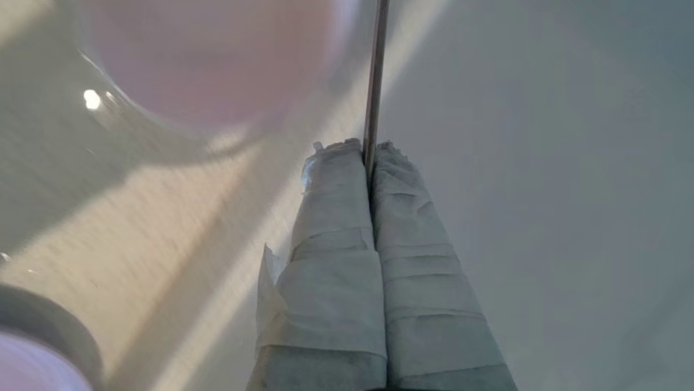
### Find the distance between the point at (136,286) and the camera.
The point at (136,286) sits about 27.0 cm away.

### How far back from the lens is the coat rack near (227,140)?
I can't spot any coat rack.

### Point to a bowl, then give the depth in cm.
(219,13), 23.6 cm

